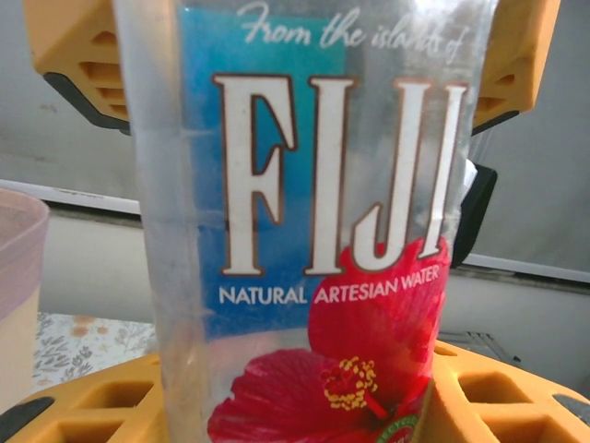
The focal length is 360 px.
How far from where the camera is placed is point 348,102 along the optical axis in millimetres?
43

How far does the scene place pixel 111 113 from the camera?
4.12 inches

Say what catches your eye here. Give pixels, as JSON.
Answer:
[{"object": "big clear bottle", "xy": [295, 232]}]

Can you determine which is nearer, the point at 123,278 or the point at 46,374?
the point at 46,374

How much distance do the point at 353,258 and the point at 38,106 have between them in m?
0.795

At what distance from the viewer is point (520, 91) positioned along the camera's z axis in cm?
8.7

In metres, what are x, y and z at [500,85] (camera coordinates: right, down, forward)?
(0.050, -0.032, 0.085)

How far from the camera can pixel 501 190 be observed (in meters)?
0.866

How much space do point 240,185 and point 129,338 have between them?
0.730 m

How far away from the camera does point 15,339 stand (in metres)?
0.399

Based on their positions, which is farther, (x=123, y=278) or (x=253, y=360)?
(x=123, y=278)

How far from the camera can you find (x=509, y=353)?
106.6 cm

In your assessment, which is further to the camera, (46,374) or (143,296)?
(143,296)

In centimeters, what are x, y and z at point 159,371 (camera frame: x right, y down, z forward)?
(-2.7, 3.0, 7.3)

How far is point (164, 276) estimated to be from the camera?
0.052m

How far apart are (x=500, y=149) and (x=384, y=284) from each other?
36.38 inches

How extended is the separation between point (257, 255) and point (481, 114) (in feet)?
0.288

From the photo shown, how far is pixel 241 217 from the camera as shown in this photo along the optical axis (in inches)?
1.81
